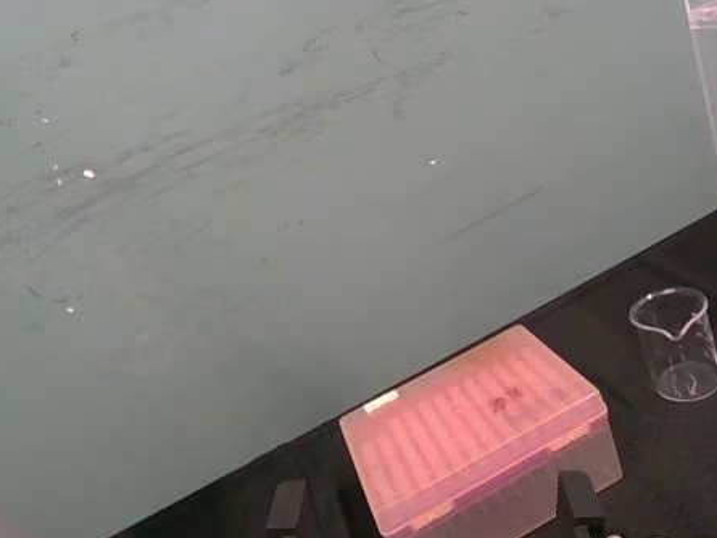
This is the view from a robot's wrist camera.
Please report the distance between the lens and the spot at (530,137). Report lengths in centimeters. Tell me briefly.
Answer:
Maybe 67.8 cm.
quick q: the spot at (124,511) under 40 cm from the cam? (yes/no)
Answer:
no
The spot at (642,190) vs the spot at (558,406), which is nearer the lens? Tell me briefly.
Answer:
The spot at (558,406) is closer to the camera.
how much further is the spot at (514,87) than the spot at (397,453) from the cam
Report lengths in centimeters. Tell me briefly.
Answer:
My estimate is 33.7 cm.
Tell me how far into the scene the spot at (529,182) sits, measured from the camera. Report lengths in centimeters. Tell me briefly.
Answer:
Estimated at 69.4 cm.
The spot at (558,406) and the spot at (530,137): distance? Report lengths in centimeters. Tell me briefly.
Answer:
It's about 45.4 cm.
